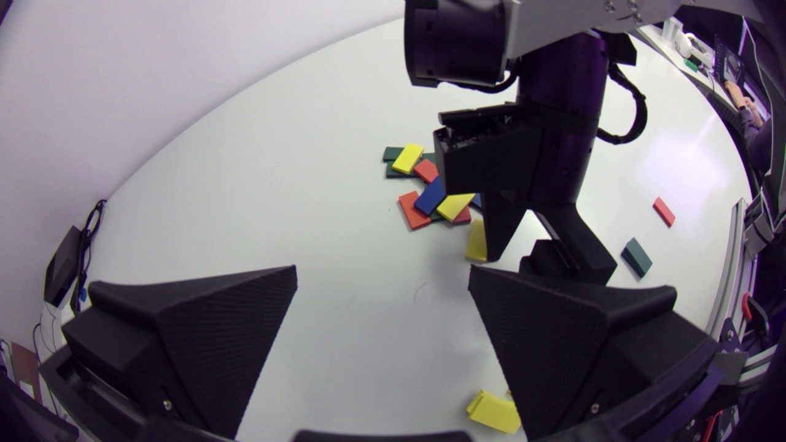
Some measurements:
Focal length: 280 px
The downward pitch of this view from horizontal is 60 degrees.
